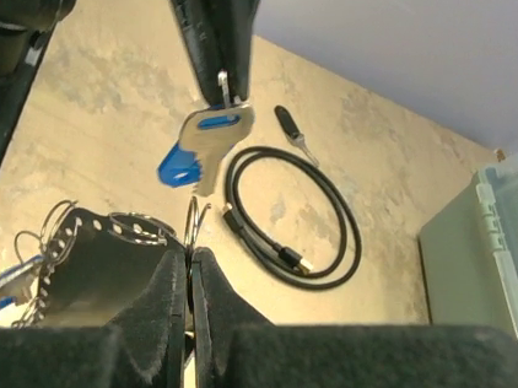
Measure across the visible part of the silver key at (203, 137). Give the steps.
Actual size: about 1.8 cm
Edges: (184, 125), (228, 152)
Size in the image = sqrt((228 - 184)^2 + (152 - 125)^2) = 52 px
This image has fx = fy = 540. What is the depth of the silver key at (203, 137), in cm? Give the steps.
Distance from the camera = focal length * actual size / size in the image = 540 * 1.8 / 52 = 18.7 cm
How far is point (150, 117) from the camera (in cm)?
52.4
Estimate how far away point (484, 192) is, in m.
0.518
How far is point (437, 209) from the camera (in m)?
0.672
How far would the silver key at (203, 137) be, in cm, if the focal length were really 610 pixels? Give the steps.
Distance from the camera = focal length * actual size / size in the image = 610 * 1.8 / 52 = 21.1 cm
